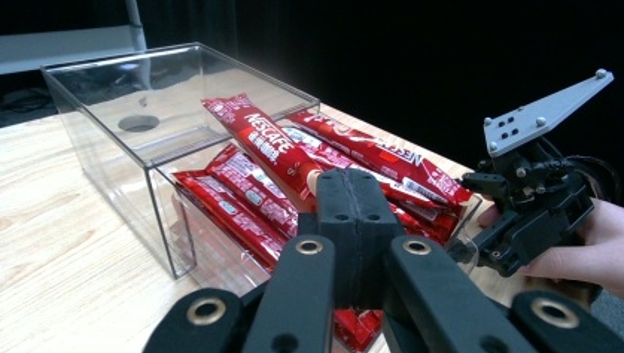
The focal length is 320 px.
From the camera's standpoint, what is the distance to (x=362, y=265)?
0.268 feet

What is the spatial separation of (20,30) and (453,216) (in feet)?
6.68

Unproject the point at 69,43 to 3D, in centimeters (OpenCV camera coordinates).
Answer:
(-111.0, -60.7, 146.6)

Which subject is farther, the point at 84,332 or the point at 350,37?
the point at 350,37

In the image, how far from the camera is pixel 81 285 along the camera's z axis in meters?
0.24

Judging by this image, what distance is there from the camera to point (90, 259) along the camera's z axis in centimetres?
25.6

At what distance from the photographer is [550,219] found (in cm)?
23.2

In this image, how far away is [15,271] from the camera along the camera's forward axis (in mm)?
241

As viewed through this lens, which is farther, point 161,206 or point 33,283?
point 33,283

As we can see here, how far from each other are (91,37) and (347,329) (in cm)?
190.0

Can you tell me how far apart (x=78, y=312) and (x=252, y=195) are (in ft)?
0.50

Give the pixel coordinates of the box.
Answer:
(113,139)

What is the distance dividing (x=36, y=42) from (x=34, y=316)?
1.75m

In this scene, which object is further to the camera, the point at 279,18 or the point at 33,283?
the point at 279,18

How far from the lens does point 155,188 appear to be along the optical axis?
0.641 feet

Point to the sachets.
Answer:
[279, 155]

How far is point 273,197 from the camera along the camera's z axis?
197 mm

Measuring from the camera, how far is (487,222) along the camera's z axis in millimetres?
295

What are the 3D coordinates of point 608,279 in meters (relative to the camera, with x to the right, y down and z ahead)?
(0.206, 0.072, 0.224)
